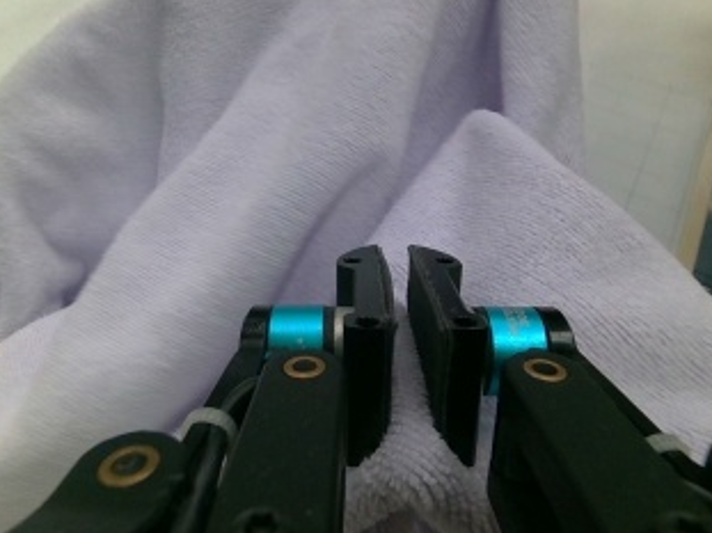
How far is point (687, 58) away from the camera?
33.6 cm

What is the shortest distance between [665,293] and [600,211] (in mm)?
22

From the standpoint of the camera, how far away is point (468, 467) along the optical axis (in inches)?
3.23

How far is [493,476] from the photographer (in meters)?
0.076

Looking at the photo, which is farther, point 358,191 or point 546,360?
point 358,191

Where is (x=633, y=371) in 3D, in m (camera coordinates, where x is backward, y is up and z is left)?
(-0.092, -0.019, -0.051)

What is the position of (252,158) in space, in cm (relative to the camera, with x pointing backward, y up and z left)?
(-15.1, 3.3, 3.1)

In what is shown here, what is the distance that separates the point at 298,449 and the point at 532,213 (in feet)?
0.265

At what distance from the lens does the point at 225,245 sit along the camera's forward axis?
0.139 meters

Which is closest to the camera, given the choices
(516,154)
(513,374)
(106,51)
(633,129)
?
(513,374)

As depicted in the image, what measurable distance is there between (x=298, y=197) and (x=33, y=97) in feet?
0.370

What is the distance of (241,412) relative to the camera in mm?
71

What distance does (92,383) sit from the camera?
0.118 m

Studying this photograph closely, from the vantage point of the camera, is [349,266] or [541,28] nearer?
[349,266]

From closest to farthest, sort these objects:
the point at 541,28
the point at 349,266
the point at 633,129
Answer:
the point at 349,266 → the point at 541,28 → the point at 633,129

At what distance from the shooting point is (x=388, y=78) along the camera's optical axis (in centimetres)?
15.6

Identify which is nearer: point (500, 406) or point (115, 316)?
point (500, 406)

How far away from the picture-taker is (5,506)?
0.379 feet

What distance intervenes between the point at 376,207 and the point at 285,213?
0.031 m

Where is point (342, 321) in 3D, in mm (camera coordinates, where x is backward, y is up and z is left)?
(-85, -9, 2)

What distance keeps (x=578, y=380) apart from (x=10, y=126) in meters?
0.198

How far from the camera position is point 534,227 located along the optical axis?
0.111m
